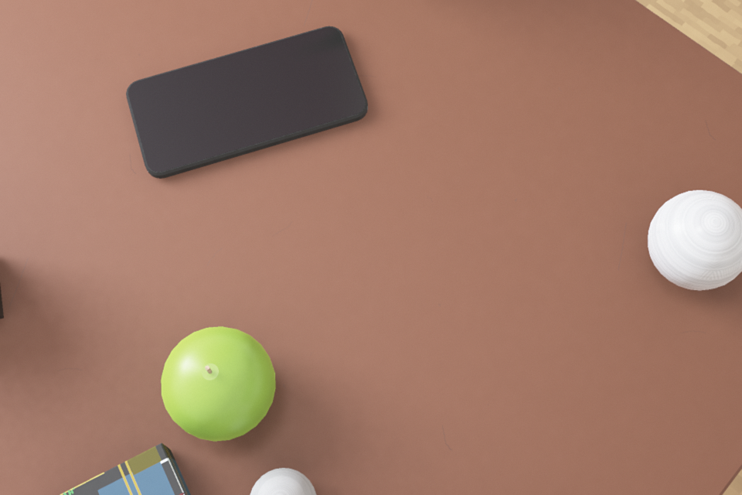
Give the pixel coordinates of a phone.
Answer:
[245, 101]

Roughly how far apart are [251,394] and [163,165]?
186 millimetres

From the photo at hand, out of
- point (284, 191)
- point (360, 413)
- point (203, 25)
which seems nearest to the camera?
point (360, 413)

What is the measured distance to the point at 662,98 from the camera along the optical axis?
0.69 m

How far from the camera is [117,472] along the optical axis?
0.58m

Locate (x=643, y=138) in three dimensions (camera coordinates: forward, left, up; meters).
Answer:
(0.676, -0.188, 0.075)

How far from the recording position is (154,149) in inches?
26.32

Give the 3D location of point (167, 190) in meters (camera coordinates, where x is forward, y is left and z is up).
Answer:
(0.667, 0.139, 0.039)

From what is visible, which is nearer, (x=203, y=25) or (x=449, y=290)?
(x=449, y=290)

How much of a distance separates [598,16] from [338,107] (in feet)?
0.67

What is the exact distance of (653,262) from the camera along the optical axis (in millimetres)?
623

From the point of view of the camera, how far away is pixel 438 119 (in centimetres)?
68.3

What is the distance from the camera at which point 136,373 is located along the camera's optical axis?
2.047 feet

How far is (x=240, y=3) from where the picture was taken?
717 millimetres

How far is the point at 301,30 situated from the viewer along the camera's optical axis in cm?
70.9

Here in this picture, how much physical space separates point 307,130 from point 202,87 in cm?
8.1

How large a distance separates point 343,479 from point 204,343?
0.398 feet
